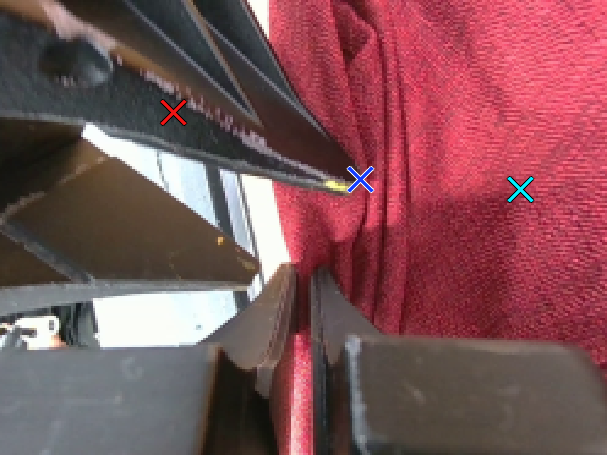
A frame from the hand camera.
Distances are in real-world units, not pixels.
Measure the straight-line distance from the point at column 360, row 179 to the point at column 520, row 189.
0.046 m.
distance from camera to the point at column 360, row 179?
0.130 m.
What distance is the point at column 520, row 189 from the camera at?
0.102 m.
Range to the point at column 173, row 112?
0.078 m.
